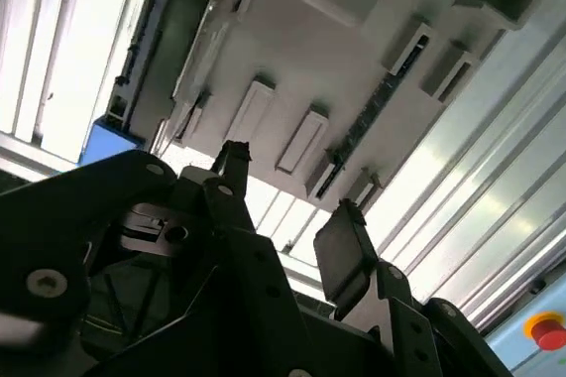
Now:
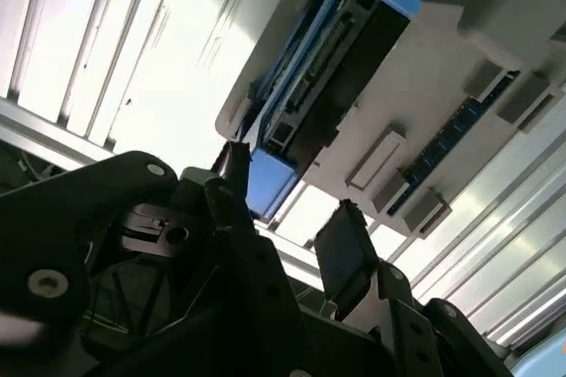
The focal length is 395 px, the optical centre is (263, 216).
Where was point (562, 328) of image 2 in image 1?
[520, 309]
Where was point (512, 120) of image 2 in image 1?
[432, 92]
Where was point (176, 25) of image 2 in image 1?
[83, 15]
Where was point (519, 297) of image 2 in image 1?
[476, 279]
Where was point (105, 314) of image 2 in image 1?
[103, 318]
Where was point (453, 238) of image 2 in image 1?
[397, 220]
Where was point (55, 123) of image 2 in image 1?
out of view
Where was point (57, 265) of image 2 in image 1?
on the gripper
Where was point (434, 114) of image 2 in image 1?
[356, 91]
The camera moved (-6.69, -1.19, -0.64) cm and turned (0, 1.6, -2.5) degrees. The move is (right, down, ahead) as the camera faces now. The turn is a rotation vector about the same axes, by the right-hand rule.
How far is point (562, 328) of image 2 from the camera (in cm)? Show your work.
Match in image 1: (520, 309)
Lens distortion: small
Without the rotation = (520, 309) rotated by (0, -1.6, 2.5) degrees = (500, 318)
Disparity in x = 500 - 562 = -62 px
Pixels from centre = 500 - 263 = 237 px
Depth = (focal length * move right - pixels from centre * move ahead) / disparity = (395 * (-6.69) - 237 * (-0.64)) / (-62) = (-2642.55 - (-151.68)) / (-62) = -2490.87 / (-62) = 40.2 cm
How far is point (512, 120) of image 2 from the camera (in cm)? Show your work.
Match in image 1: (432, 92)
Lens distortion: small
Without the rotation = (432, 92) rotated by (0, -1.6, 2.5) degrees = (424, 101)
Disparity in x = 424 - 512 = -88 px
Pixels from centre = 424 - 263 = 161 px
Depth = (focal length * move right - pixels from centre * move ahead) / disparity = (395 * (-6.69) - 161 * (-0.64)) / (-88) = (-2642.55 - (-103.04)) / (-88) = -2539.51 / (-88) = 28.9 cm
